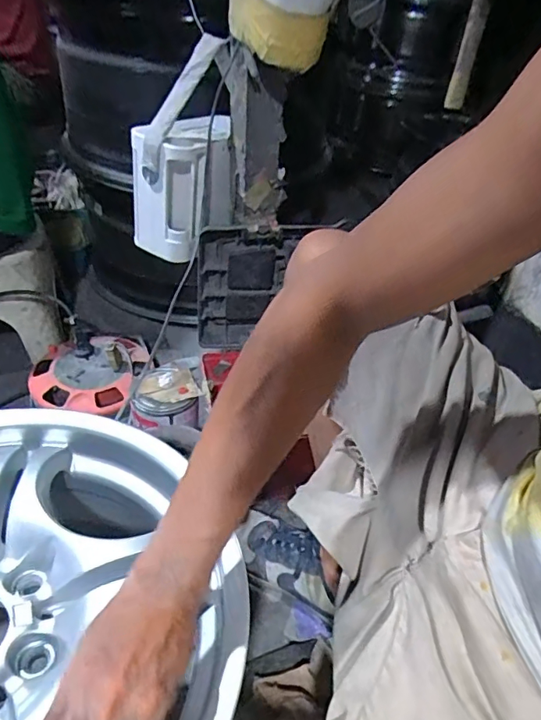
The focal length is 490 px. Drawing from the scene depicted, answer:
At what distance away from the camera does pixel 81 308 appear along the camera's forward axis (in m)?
1.05

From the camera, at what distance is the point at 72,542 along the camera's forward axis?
45.0 cm

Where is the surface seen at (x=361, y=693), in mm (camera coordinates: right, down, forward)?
(66, 242, 342)

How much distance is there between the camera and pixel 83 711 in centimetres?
28.8

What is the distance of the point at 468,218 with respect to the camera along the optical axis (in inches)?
10.55

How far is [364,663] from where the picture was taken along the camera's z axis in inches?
14.08

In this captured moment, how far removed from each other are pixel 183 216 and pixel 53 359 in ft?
1.12

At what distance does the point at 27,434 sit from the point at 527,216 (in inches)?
20.51

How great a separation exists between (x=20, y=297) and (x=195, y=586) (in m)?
0.65

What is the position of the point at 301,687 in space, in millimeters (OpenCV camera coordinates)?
(35, 367, 528)

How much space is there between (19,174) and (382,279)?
1204mm

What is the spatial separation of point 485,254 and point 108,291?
0.97m

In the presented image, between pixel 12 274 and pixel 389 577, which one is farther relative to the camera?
pixel 12 274

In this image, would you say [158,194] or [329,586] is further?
[158,194]

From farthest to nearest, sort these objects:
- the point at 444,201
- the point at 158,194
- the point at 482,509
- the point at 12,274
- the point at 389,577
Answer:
the point at 12,274
the point at 158,194
the point at 389,577
the point at 482,509
the point at 444,201

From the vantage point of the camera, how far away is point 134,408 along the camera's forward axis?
0.71 m

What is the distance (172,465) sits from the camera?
1.695 ft

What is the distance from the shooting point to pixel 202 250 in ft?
2.25

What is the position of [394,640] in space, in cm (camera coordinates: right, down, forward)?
(9.4, 21.2, 35.8)

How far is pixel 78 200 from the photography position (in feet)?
4.01

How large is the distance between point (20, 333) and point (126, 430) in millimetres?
437

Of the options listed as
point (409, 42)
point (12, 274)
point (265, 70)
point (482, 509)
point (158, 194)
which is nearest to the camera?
point (482, 509)
